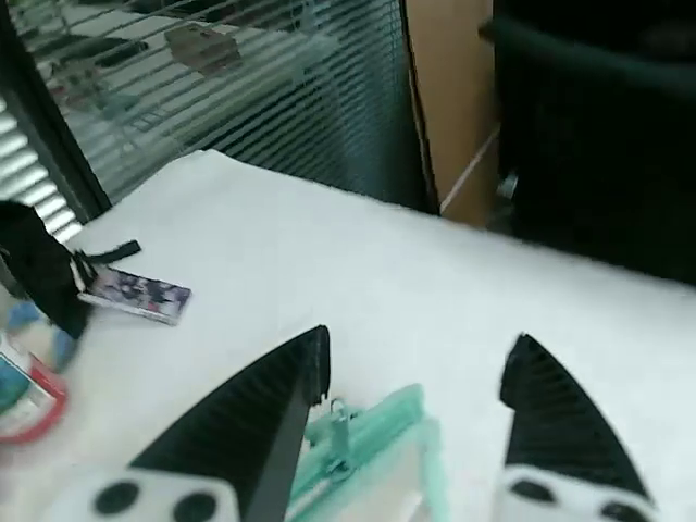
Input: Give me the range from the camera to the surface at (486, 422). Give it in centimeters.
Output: ~39.0 centimeters
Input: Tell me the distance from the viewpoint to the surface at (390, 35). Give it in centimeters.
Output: ~108.1 centimeters
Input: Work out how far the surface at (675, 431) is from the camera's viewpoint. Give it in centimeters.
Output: ~36.3 centimeters
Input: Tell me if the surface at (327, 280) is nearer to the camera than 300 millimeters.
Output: nope
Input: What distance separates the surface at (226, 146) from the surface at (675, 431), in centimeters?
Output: ~74.4 centimeters
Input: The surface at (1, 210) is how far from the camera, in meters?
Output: ~0.463 meters
